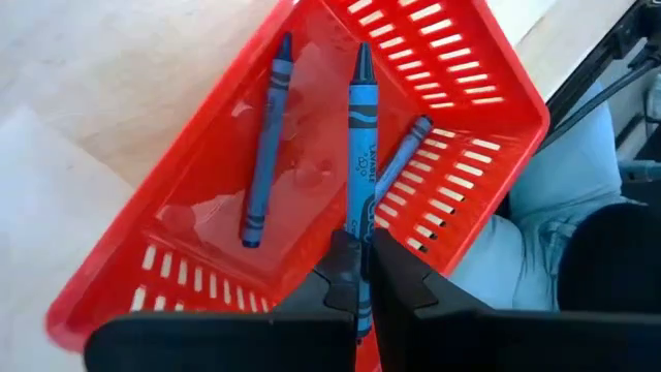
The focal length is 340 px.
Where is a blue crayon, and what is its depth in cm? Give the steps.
Pixel: (283, 62)
Opposite edges: (249, 247), (288, 33)
Span in pixels = √((288 - 249)² + (247 - 33)²) = 218 px
Actual span ≈ 9.2 cm
Distance from the camera = focal length · actual span / span in pixels = 340 · 9.2 / 218 = 14.3 cm
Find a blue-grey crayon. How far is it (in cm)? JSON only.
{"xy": [364, 88], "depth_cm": 9.3}
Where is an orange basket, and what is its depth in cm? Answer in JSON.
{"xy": [170, 262], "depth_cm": 13.2}
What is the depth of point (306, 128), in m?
0.154
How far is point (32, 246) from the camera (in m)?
0.123
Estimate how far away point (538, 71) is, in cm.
21.5
